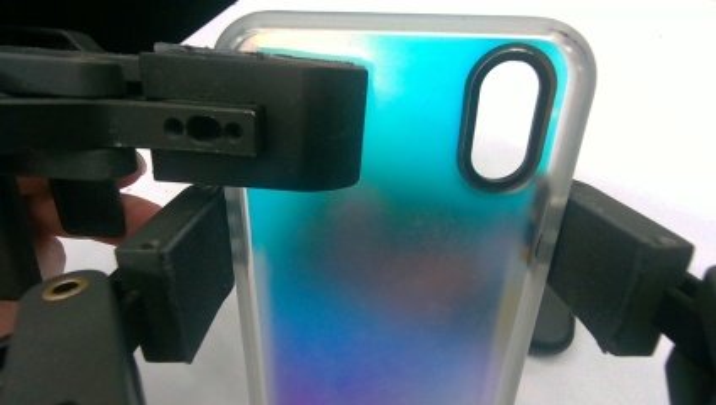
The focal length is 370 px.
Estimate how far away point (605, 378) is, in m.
0.15
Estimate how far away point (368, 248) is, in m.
0.09
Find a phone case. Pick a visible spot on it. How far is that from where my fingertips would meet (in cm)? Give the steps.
Where the fingertips would meet: pixel (386, 223), depth ≈ 11.2 cm
Phone case: pixel (394, 265), depth ≈ 8.9 cm
Ahead = object depth - fingertip depth = 8.9 - 11.2 = -2.3 cm
Right of the fingertips ≈ 0.0 cm
Down from the fingertips ≈ 0.9 cm
Total distance = sqrt(ahead^2 + right^2 + down^2) = sqrt((-2.3)^2 + 0.0^2 + 0.9^2) = 2.5 cm
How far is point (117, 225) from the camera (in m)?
0.10
